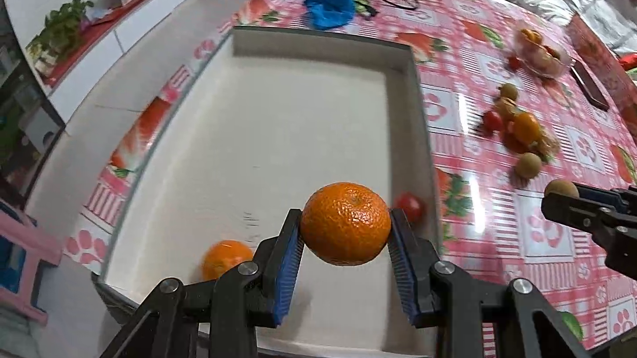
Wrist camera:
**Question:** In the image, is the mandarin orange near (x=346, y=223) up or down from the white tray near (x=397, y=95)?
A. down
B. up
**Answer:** A

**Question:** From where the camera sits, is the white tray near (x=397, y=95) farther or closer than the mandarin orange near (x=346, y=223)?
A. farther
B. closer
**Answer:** A

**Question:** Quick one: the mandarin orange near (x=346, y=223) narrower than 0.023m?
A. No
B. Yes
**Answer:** A

